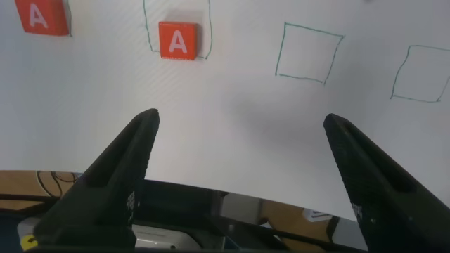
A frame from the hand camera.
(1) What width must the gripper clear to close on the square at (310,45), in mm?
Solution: approx. 49 mm
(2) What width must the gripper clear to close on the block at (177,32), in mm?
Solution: approx. 31 mm
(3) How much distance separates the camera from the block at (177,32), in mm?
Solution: approx. 189 mm
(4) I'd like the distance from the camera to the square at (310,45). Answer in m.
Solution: approx. 0.201 m
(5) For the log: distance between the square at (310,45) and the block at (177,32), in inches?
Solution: approx. 4.6 in
